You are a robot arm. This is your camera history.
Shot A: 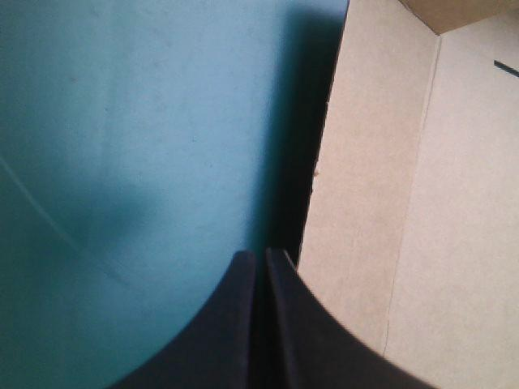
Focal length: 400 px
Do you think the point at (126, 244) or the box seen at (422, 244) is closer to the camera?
point at (126, 244)

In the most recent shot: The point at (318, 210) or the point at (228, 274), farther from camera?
point at (318, 210)

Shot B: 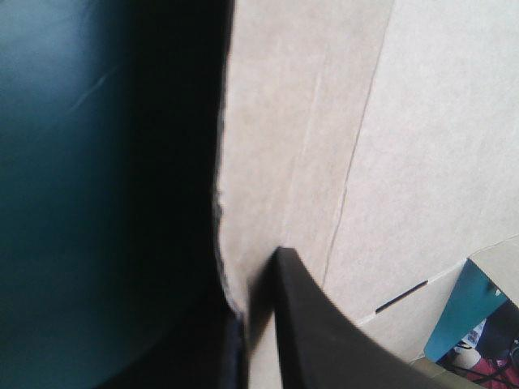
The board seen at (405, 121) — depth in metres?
0.157

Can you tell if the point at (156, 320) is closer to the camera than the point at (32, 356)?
no

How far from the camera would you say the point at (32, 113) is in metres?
0.080

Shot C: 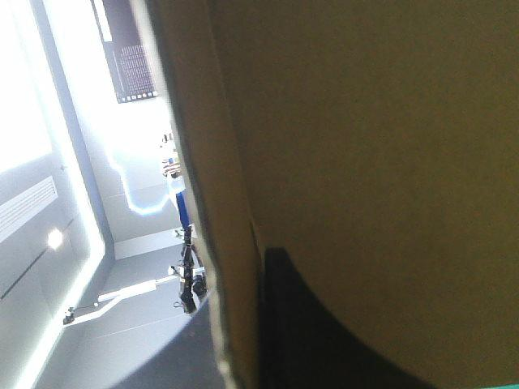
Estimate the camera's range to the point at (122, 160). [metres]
3.375

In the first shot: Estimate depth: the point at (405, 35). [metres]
0.253

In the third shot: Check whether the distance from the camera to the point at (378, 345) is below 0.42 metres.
yes

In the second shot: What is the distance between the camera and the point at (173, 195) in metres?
0.108

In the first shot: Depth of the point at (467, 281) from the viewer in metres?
0.300

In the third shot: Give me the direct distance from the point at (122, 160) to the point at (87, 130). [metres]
0.357

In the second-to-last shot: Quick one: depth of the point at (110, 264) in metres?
0.105

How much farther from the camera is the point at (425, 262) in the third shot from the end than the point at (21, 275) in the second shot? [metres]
0.186

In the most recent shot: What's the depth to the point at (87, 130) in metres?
3.265

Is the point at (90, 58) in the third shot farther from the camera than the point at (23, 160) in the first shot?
yes

